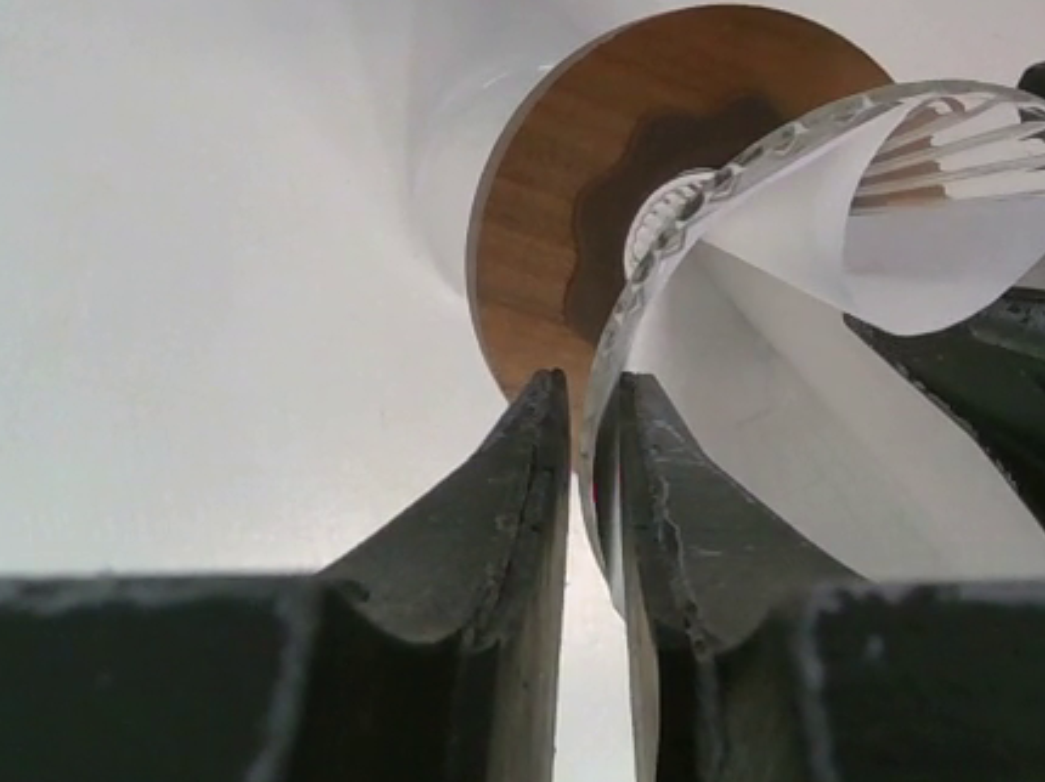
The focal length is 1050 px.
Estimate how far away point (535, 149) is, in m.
0.190
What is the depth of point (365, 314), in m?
0.330
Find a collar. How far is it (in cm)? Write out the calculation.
Pixel: (577, 173)
Endpoints: (485, 362), (769, 10)
Size in pixels = √((769 - 485)² + (362 - 10)²) = 452 px
Actual size ≈ 8.5 cm
Depth = focal length · actual size / size in pixels = 1050 · 8.5 / 452 = 19.7 cm
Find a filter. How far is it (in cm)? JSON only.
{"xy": [941, 261], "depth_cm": 14.6}
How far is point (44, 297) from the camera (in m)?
0.301
